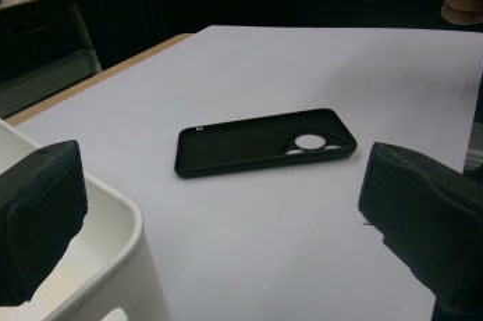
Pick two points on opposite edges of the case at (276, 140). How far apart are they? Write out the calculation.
Actual span ~ 17.4 cm
Edges: (176, 154), (348, 131)
Span in pixels = sqrt((348 - 176)**2 + (154 - 131)**2) = 174 px
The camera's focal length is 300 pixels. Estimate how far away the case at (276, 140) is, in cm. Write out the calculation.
Depth = focal length * actual span / span in pixels = 300 * 17.4 / 174 = 30.0 cm
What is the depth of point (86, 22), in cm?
213.0
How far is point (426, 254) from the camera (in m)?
0.071
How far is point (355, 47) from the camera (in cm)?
47.0
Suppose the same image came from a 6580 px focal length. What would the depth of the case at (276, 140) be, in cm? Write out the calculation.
Depth = focal length * actual span / span in pixels = 6580 * 17.4 / 174 = 658.0 cm
